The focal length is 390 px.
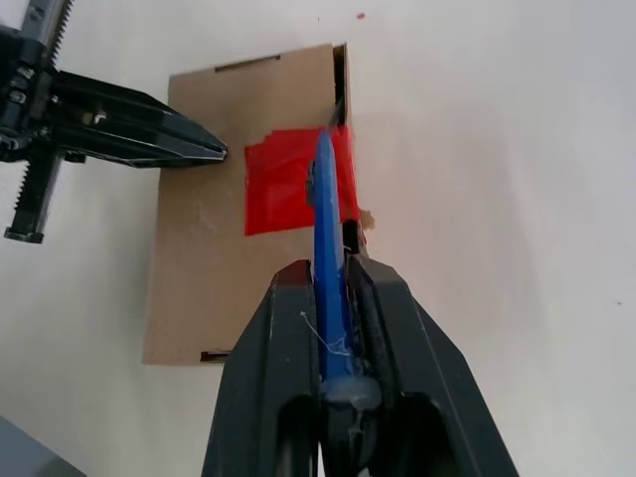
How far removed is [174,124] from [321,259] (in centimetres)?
12.0

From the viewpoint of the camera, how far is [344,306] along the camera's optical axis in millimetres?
73

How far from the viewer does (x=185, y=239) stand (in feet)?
0.57

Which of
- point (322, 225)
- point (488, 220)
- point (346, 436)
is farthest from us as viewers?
point (488, 220)

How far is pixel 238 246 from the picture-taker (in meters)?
0.17

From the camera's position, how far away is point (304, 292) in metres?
0.07

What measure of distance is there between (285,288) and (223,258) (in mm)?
99

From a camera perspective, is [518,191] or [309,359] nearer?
[309,359]

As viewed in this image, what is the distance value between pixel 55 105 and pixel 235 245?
0.10 metres

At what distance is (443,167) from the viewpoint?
22.7 centimetres

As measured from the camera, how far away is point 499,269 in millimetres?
204

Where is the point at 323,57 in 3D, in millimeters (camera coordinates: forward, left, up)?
(187, -7, 86)

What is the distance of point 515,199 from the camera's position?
0.21 metres

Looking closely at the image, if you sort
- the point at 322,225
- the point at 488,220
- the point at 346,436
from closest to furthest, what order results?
the point at 346,436
the point at 322,225
the point at 488,220

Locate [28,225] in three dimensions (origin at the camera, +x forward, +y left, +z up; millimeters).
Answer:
(167, 121, 5)

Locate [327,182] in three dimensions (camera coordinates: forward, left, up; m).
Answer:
(0.109, -0.005, 0.015)

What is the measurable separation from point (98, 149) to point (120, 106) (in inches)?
0.81

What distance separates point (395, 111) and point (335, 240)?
0.589ft

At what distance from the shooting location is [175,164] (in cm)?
18.1

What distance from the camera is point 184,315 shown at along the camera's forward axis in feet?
0.54

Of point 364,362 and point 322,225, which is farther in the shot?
point 322,225

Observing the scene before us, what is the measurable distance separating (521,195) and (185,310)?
18.4 cm

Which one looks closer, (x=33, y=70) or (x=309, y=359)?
(x=309, y=359)
